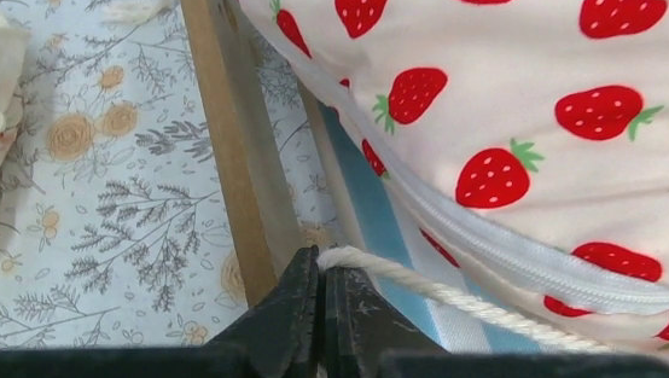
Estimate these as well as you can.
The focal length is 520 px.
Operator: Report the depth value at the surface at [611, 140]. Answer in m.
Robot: 0.113 metres
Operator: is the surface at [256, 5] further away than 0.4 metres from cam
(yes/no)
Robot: No
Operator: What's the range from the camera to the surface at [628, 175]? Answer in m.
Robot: 0.111 metres
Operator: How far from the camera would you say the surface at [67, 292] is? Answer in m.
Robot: 0.355 metres
